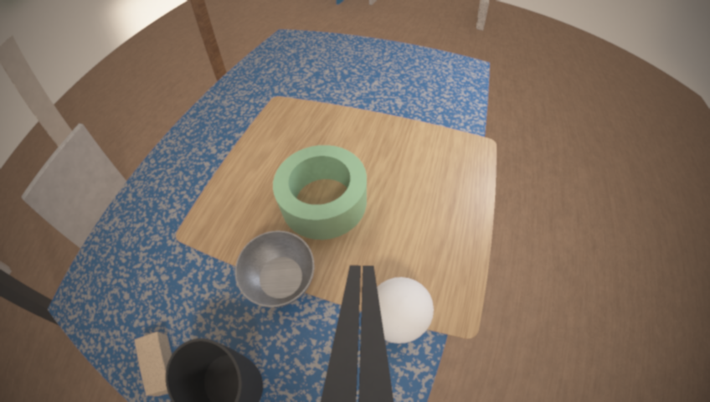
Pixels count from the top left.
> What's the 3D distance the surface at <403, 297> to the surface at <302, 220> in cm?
14.4
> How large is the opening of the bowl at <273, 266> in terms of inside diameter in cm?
8.6
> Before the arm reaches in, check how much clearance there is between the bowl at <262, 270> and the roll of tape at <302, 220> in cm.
1.8
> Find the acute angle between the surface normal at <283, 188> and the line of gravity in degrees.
0
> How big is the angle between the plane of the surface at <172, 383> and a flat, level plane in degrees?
88
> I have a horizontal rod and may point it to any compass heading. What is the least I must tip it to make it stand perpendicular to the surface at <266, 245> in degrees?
30
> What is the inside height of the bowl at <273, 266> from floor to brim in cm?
3.1
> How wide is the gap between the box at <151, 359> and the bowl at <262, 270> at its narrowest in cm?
12.4
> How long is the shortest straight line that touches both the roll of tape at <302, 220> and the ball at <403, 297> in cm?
8.9
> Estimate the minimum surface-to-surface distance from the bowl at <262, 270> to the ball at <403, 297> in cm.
6.2
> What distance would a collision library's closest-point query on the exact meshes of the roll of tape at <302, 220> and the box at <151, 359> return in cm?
21.4
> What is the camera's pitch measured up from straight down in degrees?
35
